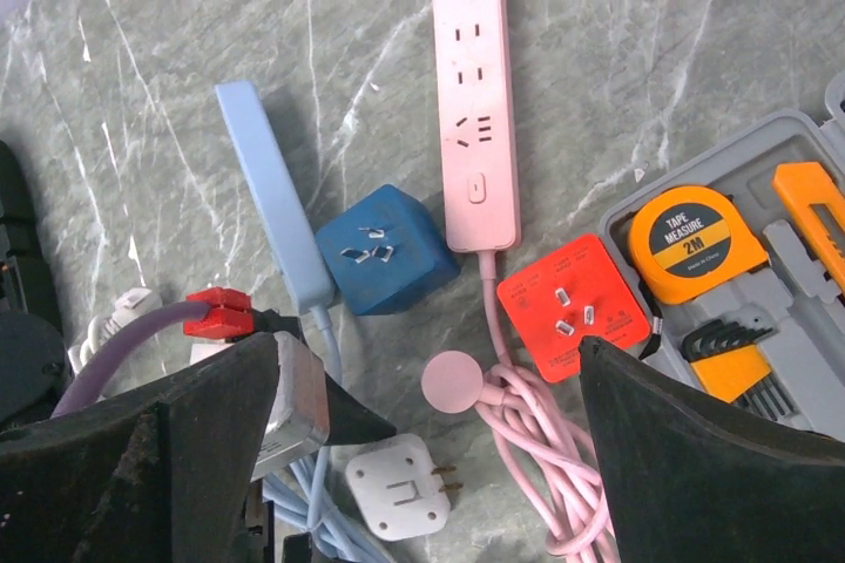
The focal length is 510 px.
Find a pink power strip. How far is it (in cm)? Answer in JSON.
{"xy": [475, 117], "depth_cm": 31.4}
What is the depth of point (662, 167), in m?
0.30
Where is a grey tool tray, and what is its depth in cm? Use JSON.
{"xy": [784, 270], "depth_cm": 27.0}
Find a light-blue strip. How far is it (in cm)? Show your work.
Position in the image: (274, 194)
Endpoints: (228, 83), (341, 362)
Apparent span = √((341 - 228)² + (362 - 83)²) = 301 px
Real span ≈ 21.1 cm
Depth = focal length · real span / apparent span = 510 · 21.1 / 301 = 35.8 cm
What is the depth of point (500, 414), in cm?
31.0
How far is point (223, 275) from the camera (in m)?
0.41
